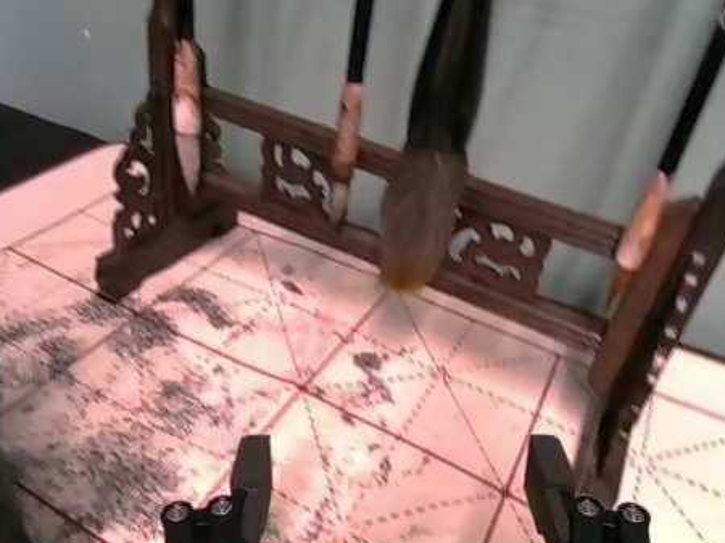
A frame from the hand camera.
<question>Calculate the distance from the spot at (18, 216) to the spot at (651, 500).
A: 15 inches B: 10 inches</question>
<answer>A</answer>
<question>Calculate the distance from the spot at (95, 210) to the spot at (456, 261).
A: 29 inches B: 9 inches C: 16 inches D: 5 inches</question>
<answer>B</answer>
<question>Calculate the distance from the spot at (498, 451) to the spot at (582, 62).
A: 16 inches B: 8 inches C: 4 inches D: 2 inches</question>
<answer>B</answer>
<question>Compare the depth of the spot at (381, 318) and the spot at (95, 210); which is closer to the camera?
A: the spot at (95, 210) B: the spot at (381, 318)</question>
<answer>B</answer>
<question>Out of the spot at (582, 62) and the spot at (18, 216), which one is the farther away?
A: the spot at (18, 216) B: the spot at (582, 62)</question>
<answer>A</answer>
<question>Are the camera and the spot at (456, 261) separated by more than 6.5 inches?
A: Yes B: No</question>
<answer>A</answer>
